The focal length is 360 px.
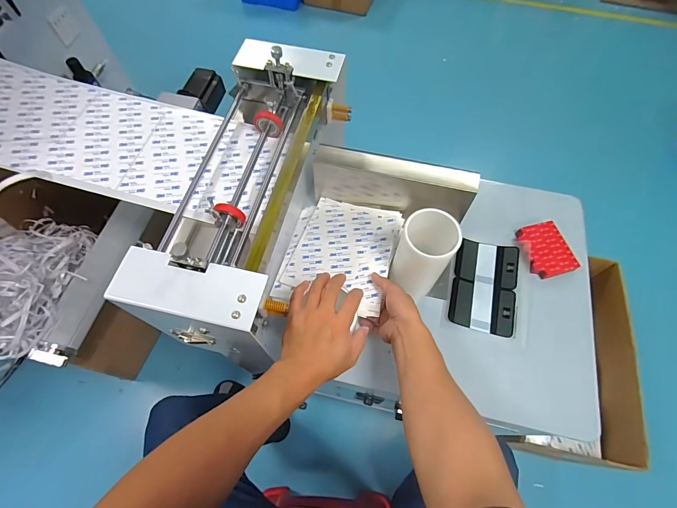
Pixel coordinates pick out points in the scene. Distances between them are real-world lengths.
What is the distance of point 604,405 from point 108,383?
1450mm

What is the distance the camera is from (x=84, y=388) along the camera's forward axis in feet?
3.832

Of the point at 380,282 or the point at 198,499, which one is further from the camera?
the point at 380,282

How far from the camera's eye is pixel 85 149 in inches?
22.99

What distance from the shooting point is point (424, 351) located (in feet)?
1.619

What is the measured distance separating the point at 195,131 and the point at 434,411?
0.579m

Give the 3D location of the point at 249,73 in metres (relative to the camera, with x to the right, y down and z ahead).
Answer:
(-0.158, -0.318, 0.633)

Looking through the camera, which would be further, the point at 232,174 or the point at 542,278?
the point at 542,278

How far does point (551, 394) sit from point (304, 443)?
2.454 ft

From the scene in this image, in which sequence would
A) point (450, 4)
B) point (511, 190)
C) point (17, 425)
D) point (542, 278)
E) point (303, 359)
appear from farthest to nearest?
point (450, 4) → point (17, 425) → point (511, 190) → point (542, 278) → point (303, 359)

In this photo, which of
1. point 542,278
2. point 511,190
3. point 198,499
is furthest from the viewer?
point 511,190

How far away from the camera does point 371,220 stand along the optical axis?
708 millimetres

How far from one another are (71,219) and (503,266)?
1.242m

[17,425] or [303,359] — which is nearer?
[303,359]

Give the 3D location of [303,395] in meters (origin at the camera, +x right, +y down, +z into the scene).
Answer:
(-0.041, 0.164, 0.416)

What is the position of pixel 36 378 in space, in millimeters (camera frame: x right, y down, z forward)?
(-969, 400, 1150)

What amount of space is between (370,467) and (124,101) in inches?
43.59

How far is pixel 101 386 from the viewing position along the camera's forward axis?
3.825 ft

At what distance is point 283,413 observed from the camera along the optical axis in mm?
392

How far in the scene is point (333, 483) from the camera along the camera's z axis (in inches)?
41.84

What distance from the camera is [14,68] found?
64.7 cm

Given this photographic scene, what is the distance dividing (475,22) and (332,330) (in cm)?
247.8

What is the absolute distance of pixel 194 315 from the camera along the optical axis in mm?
415
